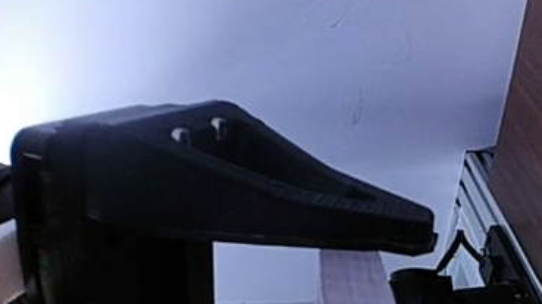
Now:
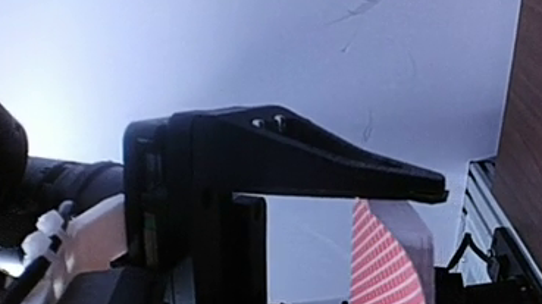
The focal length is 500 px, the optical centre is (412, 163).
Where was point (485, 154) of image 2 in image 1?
[483, 144]
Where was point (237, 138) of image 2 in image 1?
[144, 161]
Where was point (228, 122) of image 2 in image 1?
[133, 137]
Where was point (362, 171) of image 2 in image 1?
[317, 208]
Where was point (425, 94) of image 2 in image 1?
[420, 77]
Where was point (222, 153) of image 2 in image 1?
[128, 178]
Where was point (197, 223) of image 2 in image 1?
[104, 266]
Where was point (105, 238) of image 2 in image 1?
out of view
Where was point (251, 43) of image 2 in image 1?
[234, 15]
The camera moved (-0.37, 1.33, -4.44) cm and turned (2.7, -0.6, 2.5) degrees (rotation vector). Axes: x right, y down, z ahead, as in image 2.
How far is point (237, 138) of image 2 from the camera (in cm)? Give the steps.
Same point in image 1: (144, 161)
Lens distortion: too large to triangulate
Depth by eye: about 14.0 cm
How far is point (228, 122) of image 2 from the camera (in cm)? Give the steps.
Same point in image 1: (133, 137)
Lens distortion: too large to triangulate
Depth by eye: about 14.0 cm
